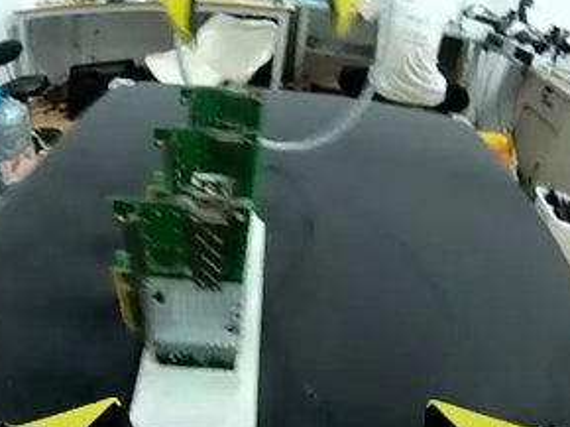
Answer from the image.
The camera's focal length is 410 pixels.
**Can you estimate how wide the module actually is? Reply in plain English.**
My estimate is 6.0 centimeters.

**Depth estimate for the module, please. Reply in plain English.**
I'd estimate 18.3 centimeters.

